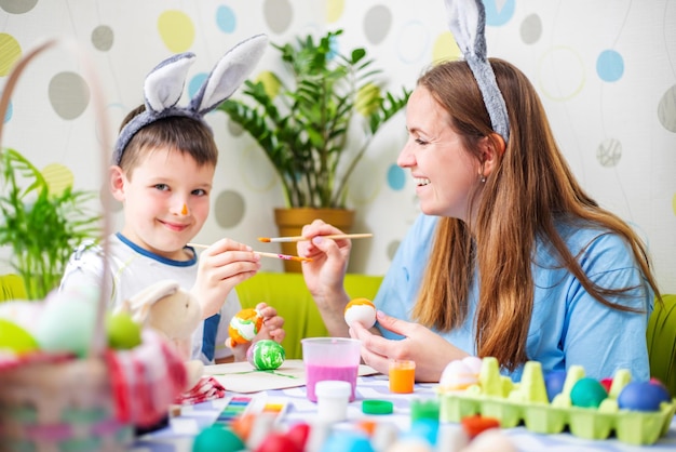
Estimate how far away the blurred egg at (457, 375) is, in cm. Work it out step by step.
Opposite edges: (442, 373), (479, 373)
True size ≈ 5.9 cm
Size in pixels = 479 - 442 = 37 px
Focal length ≈ 690 px
Distance = focal length × true size / size in pixels = 690 × 5.9 / 37 = 110.0 cm
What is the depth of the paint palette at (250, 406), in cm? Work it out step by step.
Opposite edges: (217, 415), (287, 407)
True size ≈ 11.7 cm
Size in pixels = √((287 - 217)² + (415 - 407)²) = 70 px
Distance = focal length × true size / size in pixels = 690 × 11.7 / 70 = 115.3 cm
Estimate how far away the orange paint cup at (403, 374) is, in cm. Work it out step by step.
Opposite edges: (402, 360), (402, 393)
True size ≈ 6.4 cm
Size in pixels = 393 - 360 = 33 px
Distance = focal length × true size / size in pixels = 690 × 6.4 / 33 = 133.8 cm
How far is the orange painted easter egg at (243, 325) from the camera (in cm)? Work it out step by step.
Opposite edges: (245, 308), (245, 343)
True size ≈ 8.3 cm
Size in pixels = 343 - 308 = 35 px
Distance = focal length × true size / size in pixels = 690 × 8.3 / 35 = 163.6 cm
